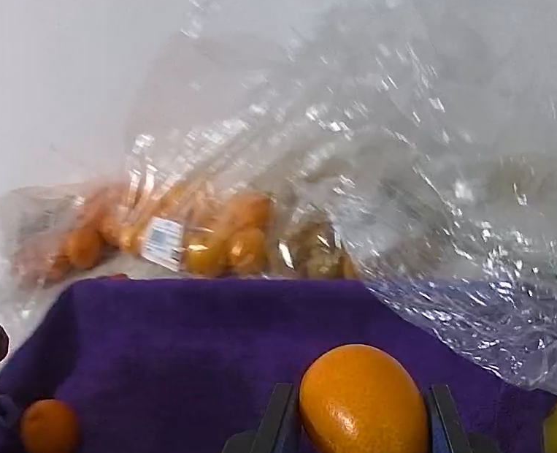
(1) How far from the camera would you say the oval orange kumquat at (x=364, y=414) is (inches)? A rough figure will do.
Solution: Estimated at 4 inches.
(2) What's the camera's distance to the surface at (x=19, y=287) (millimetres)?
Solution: It's about 382 millimetres away.
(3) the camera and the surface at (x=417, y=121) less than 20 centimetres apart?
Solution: No
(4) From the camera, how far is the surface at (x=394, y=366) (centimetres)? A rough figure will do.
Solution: Depth: 11 centimetres.
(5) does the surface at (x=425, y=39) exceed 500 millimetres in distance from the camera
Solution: No
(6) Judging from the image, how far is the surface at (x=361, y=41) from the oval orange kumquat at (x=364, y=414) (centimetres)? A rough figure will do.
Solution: Close to 27 centimetres.
